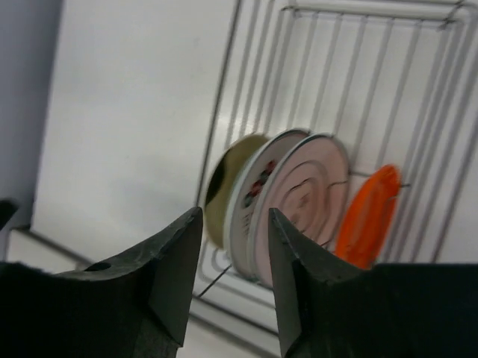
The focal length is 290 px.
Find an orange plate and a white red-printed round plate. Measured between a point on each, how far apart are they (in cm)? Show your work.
Orange plate: at (367, 220), depth ~ 29.2 cm
White red-printed round plate: at (258, 169), depth ~ 28.2 cm
Difference in the image plane ~ 12.2 cm
Depth difference = 29.2 - 28.2 = 1.0 cm
Distance = sqrt(difference in the image plane**2 + depth difference**2) = sqrt(12.2**2 + 1.0**2) = 12.2 cm
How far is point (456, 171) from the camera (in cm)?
34.5
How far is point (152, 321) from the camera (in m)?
0.072
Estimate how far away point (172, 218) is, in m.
0.493
